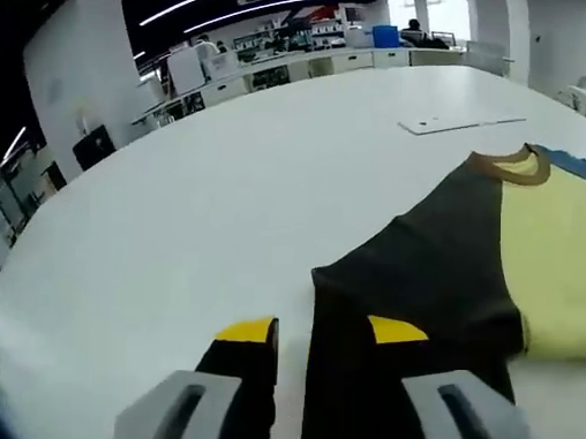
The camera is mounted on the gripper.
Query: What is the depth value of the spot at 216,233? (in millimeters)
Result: Its depth is about 229 millimeters.
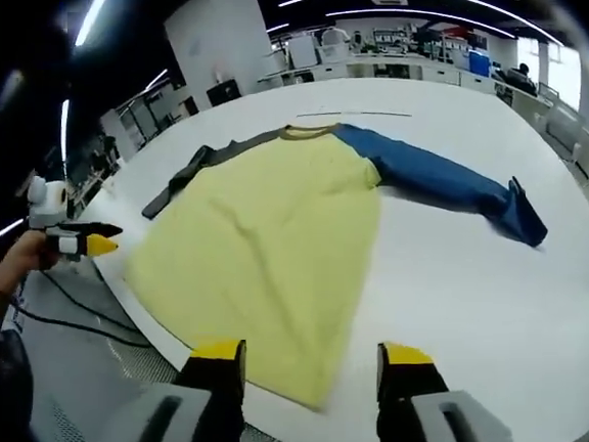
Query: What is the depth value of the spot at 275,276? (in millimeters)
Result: Its depth is about 195 millimeters.
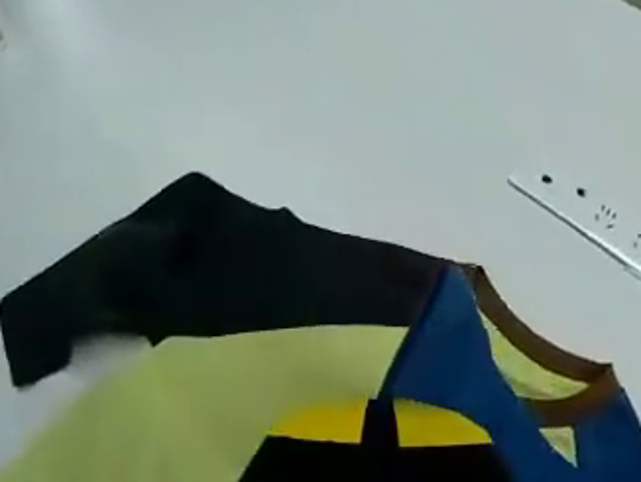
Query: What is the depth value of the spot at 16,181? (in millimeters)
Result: Its depth is about 363 millimeters.
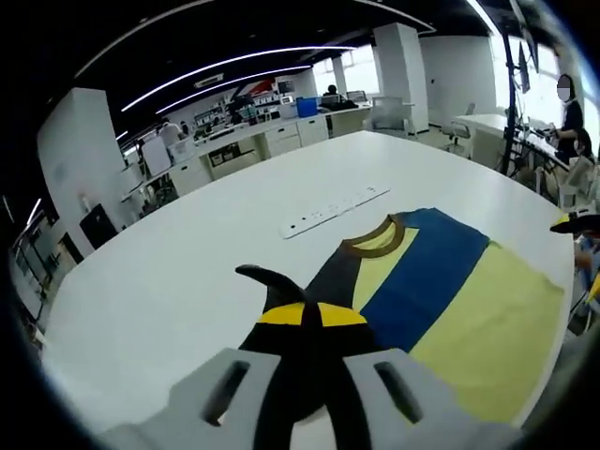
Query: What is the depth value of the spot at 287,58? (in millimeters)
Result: Its depth is about 5000 millimeters.
